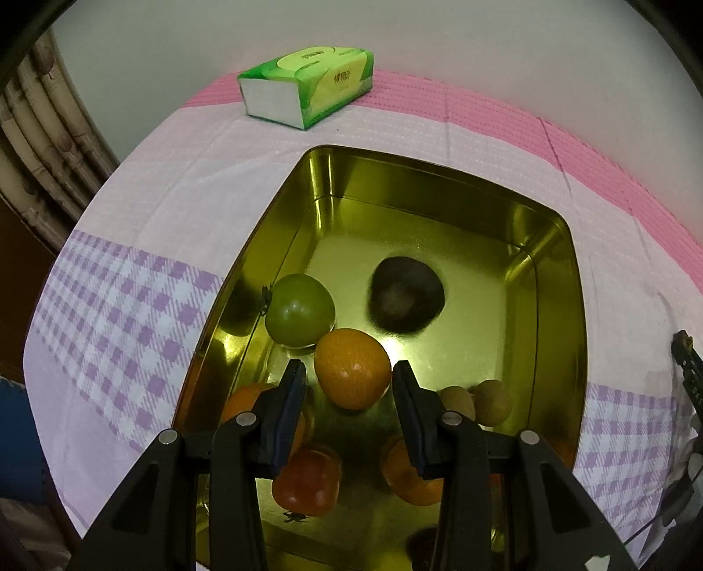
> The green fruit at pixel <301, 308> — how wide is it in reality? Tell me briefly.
About 0.03m.
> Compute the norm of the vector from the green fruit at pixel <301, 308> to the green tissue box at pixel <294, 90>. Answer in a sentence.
They're about 0.21m apart.
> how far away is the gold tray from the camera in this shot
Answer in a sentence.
It's about 0.19m away.
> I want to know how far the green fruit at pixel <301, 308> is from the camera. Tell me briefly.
0.13m or so.
